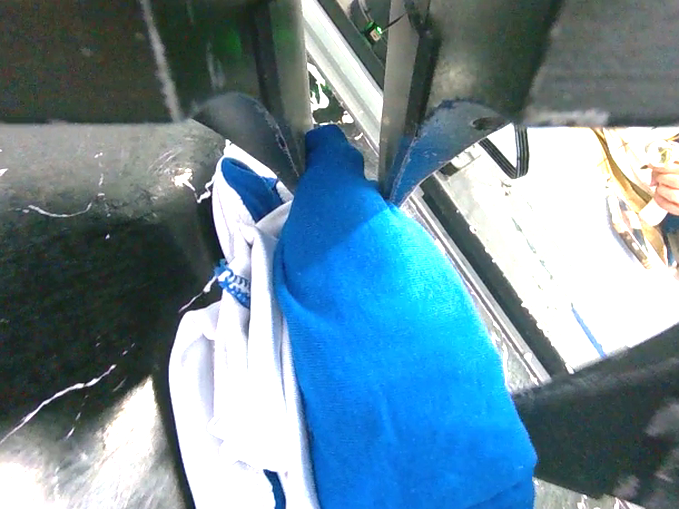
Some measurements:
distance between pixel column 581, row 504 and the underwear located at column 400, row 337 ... 17.8 cm
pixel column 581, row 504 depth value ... 20.7 cm
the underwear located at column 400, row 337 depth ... 10.2 cm
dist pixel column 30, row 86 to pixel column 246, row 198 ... 9.8 cm
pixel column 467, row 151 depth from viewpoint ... 30.0 cm
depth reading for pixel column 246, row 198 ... 13.0 cm
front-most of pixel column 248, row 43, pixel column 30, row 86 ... pixel column 30, row 86
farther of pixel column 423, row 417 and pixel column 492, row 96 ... pixel column 423, row 417
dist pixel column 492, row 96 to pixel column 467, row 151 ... 27.6 cm
